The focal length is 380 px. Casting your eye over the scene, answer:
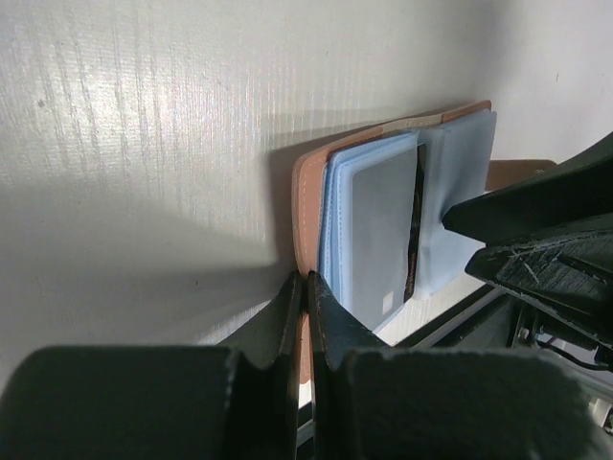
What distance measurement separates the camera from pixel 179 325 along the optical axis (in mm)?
119

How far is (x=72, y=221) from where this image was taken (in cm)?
9.0

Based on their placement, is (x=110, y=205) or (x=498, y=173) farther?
(x=498, y=173)

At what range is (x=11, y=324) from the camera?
0.087 m

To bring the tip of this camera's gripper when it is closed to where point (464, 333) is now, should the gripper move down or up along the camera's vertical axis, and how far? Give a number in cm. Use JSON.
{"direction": "down", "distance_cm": 6.3}

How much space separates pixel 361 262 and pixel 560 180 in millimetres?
110

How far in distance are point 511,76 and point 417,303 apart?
0.158 m

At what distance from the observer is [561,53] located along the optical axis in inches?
11.46

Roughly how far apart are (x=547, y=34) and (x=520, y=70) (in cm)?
4.4

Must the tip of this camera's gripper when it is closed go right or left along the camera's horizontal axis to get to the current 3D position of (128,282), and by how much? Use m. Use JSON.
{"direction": "left", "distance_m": 0.048}

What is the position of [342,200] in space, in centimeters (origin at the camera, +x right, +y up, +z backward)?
(1.2, 1.3, -13.5)

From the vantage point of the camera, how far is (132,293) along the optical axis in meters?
0.105

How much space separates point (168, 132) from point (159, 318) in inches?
2.16

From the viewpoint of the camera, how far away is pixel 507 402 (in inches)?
1.19

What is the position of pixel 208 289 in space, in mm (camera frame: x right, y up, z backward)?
(-33, -18, -123)

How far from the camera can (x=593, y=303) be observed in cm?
15.3

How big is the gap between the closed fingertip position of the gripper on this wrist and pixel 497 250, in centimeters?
8.1

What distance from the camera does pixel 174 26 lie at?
9.3 centimetres

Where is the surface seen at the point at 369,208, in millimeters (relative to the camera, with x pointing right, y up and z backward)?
(24, 11, -150)

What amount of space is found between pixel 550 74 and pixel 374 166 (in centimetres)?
23.6

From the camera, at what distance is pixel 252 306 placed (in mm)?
139

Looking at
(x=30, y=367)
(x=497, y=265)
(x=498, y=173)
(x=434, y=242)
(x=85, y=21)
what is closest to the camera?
(x=30, y=367)

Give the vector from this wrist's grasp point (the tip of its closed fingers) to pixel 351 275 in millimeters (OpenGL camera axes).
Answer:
(19, 1, -5)

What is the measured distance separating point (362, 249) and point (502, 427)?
12.6 cm

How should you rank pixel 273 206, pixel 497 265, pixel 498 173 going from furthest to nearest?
1. pixel 498 173
2. pixel 497 265
3. pixel 273 206

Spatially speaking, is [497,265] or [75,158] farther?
[497,265]

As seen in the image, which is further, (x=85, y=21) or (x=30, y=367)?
(x=85, y=21)
